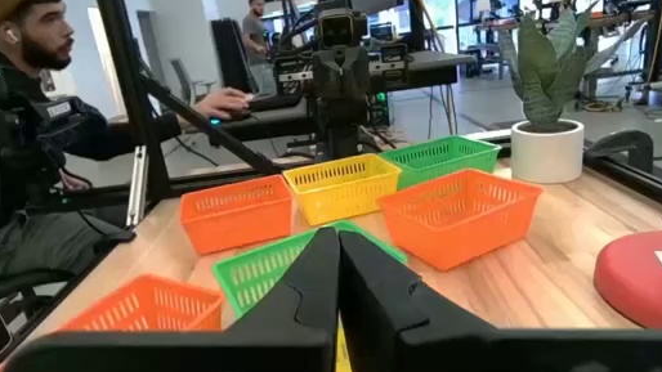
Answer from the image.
(1) Which of the point at (x=593, y=93) and the point at (x=654, y=326) is at the greater distance from the camera?
Solution: The point at (x=593, y=93)
(2) Is the point at (x=329, y=263) more remote from the camera than the point at (x=630, y=79)?
Solution: Nope
(3) What's the distance to the point at (x=644, y=121) from the camera position, in centimetres? Roughly is fine.
Solution: Approx. 331 centimetres
(4) Give me the range from the camera to the point at (x=117, y=207). (in centimetres) Roughly is fine.
Solution: Approx. 77 centimetres
(5) Estimate, in the real 3D scene, the distance from the point at (x=200, y=23) to the point at (x=654, y=326). (in centimetres) Roughly is fine.
Solution: Approx. 482 centimetres
(6) Can you tell how far the point at (x=200, y=23) is from the camera, in centimetres? Roughly is fine.
Solution: Approx. 445 centimetres
(7) Between the point at (x=329, y=263) and the point at (x=117, y=207), how far is it, in centimetres? Roughly is fine.
Solution: Approx. 80 centimetres
